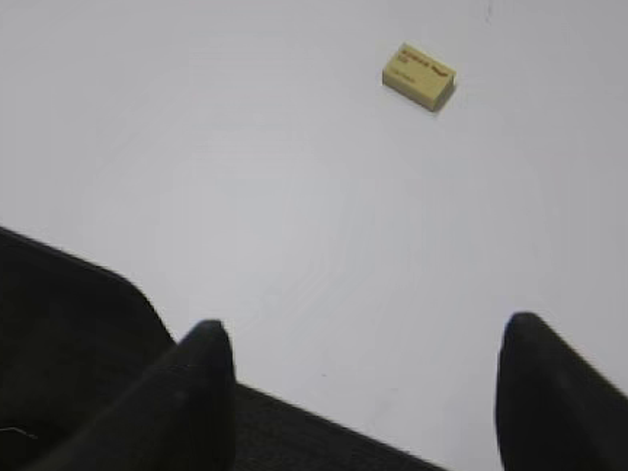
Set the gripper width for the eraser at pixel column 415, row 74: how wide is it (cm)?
Something like 2.3 cm.
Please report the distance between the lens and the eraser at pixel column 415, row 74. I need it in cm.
Somewhere near 36.0 cm.
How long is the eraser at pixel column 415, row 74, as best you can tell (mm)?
34 mm or so.
